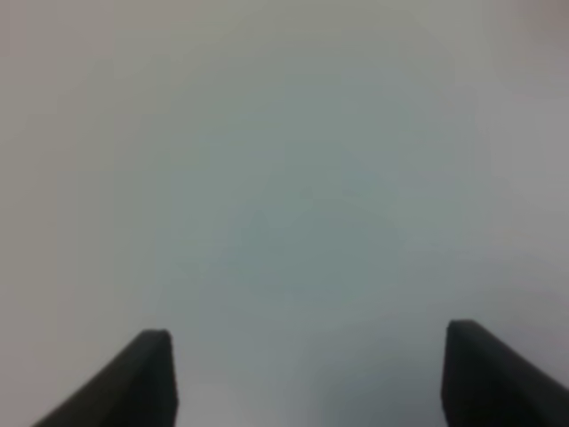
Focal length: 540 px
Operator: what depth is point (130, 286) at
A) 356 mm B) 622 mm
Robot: A
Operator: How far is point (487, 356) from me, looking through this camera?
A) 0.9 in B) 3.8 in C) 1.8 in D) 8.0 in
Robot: B
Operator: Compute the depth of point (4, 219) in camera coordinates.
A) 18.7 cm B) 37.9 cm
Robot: B
